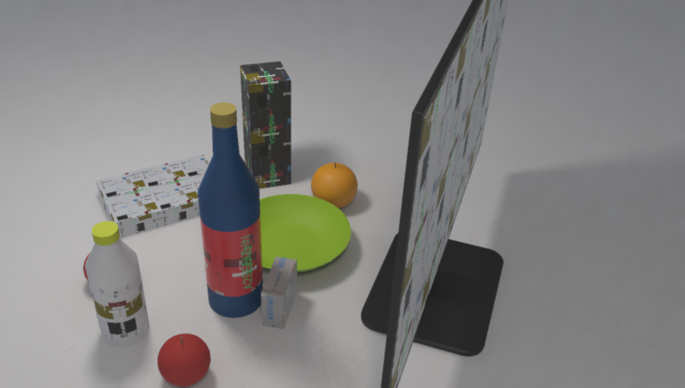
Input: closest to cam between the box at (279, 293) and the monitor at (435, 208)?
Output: the monitor
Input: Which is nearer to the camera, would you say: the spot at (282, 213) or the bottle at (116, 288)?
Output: the bottle at (116, 288)
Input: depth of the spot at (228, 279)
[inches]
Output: 35.4 inches
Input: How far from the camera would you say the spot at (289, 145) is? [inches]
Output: 45.3 inches
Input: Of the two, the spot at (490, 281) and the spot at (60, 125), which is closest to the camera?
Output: the spot at (490, 281)
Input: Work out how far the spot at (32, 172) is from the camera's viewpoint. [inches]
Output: 47.1 inches
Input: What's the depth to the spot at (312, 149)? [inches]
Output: 50.9 inches
